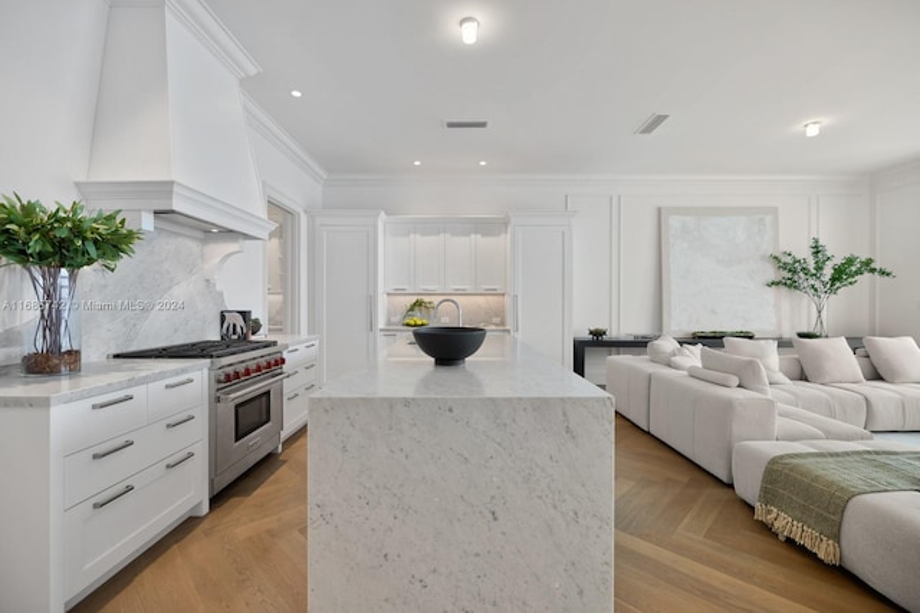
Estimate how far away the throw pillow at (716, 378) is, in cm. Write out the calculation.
Opposite edges: (686, 369), (739, 383)
Real size ≈ 40.7 cm
Apparent size = √((739 − 686)² + (383 − 369)²) = 55 px
Focal length ≈ 440 px
Distance from the camera = focal length × real size ÷ apparent size = 440 × 40.7 ÷ 55 = 325.6 cm
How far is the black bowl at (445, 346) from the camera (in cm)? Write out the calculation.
Opposite edges: (412, 334), (486, 335)
Real size ≈ 29.8 cm
Apparent size = √((486 − 412)² + (335 − 334)²) = 74 px
Distance from the camera = focal length × real size ÷ apparent size = 440 × 29.8 ÷ 74 = 177.2 cm
